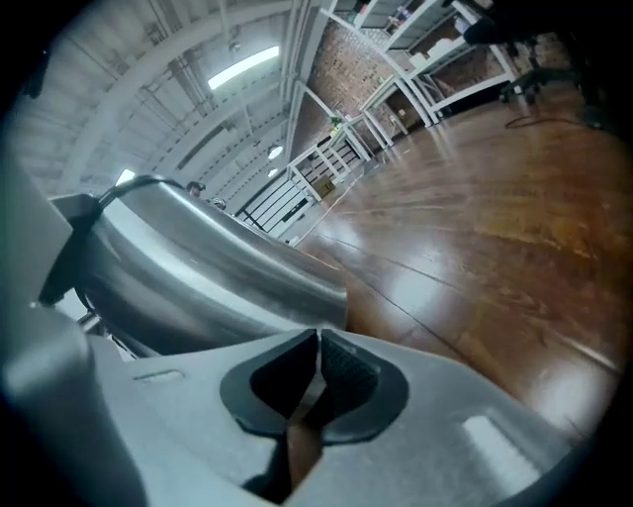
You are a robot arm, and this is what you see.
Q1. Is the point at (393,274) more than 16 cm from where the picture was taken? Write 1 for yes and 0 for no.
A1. 1

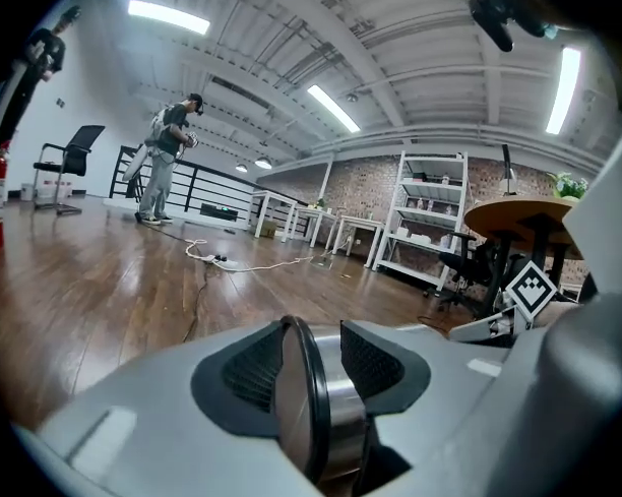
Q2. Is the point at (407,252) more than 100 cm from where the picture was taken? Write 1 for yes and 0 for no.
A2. 1

